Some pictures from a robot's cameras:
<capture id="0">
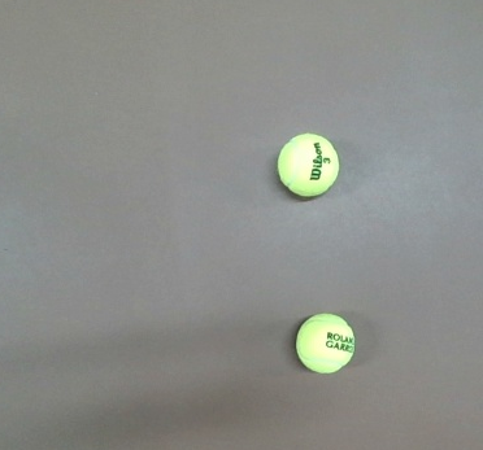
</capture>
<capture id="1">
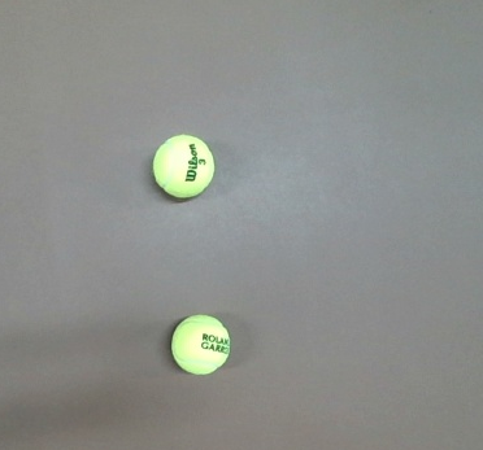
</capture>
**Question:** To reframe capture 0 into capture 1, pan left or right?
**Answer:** Right

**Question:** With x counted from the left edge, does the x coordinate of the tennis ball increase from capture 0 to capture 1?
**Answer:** No

